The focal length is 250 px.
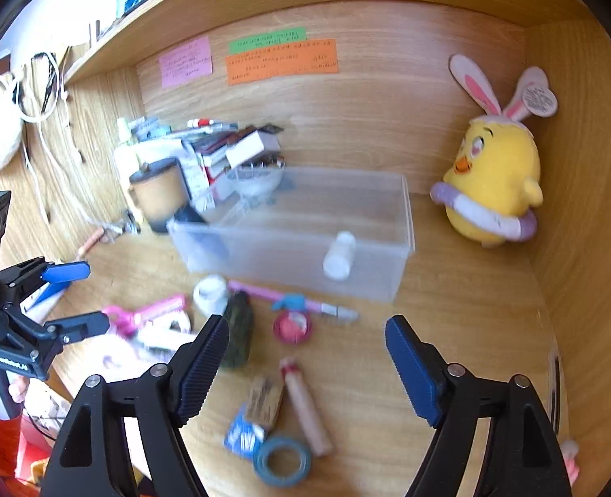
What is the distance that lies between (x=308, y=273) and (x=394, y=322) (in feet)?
0.501

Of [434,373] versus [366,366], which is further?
[366,366]

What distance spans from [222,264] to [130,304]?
0.476ft

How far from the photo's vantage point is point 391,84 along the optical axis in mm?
317

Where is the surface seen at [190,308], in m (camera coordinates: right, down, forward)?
(-0.131, 0.068, 0.257)

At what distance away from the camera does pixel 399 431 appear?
14.1 centimetres

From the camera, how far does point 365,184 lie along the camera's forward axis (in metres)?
0.326

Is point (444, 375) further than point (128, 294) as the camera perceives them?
No

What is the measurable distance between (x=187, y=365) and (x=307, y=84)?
0.428 m

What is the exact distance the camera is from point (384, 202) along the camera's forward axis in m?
0.334

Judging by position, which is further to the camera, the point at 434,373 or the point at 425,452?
the point at 425,452

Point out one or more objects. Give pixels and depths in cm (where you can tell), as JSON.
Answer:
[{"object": "clear bin", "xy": [311, 238]}, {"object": "white bottle", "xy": [338, 256], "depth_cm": 22.0}]

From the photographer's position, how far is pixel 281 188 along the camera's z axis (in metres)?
0.372

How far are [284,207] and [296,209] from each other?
0.021 m

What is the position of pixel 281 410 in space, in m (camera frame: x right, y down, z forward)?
(-0.019, 0.127, 0.166)

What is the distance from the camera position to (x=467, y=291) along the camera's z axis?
23.7 cm

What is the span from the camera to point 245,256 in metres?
0.256

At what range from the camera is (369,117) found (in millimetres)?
363
